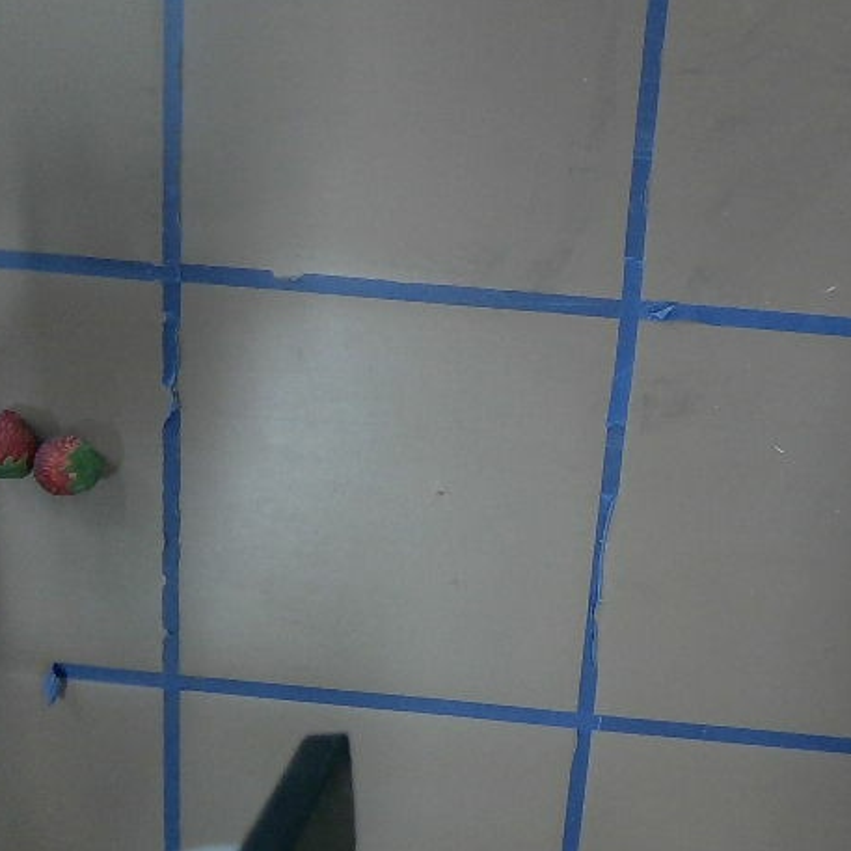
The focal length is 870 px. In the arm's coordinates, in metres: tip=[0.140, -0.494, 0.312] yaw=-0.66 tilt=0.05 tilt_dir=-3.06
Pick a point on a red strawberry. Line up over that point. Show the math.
Red strawberry: at (2, 453)
Going straight down, the gripper lands at: (591, 465)
Error right in the image: about -0.312 m
Error up in the image: about 0.015 m
Image right, in the arm's axes = (cos(yaw), sin(yaw)) = (cos(-0.66), sin(-0.66)) = (0.790, -0.613)
Image up, in the arm's axes = (-sin(yaw), cos(yaw)) = (0.613, 0.790)
Move = error right * image right + error up * image up = -0.312 * (0.790, -0.613) + 0.015 * (0.613, 0.790) = (-0.237, 0.203) m
Target = tip + move = (0.140, -0.494) + (-0.237, 0.203) = (-0.097, -0.291) m
Distance to move = sqrt((-0.237)^2 + 0.203^2) = 0.312 m
Lined up before the move (within 0.02 m)? 0.312 >= 0.02, so no
